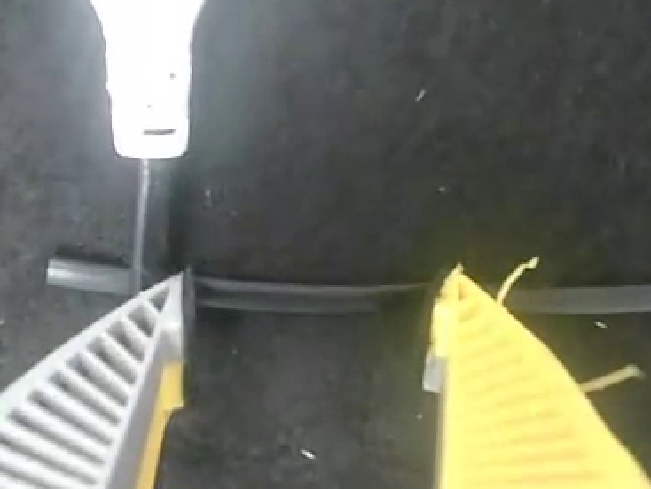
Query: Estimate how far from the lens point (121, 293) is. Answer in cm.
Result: 12.1 centimetres.
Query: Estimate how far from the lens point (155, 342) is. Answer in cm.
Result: 10.3 centimetres.
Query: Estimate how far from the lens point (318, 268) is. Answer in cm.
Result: 12.3 centimetres.
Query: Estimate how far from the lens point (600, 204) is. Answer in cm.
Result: 12.4 centimetres.
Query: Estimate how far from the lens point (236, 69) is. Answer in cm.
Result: 11.1 centimetres.
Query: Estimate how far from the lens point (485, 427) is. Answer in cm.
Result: 9.7 centimetres.
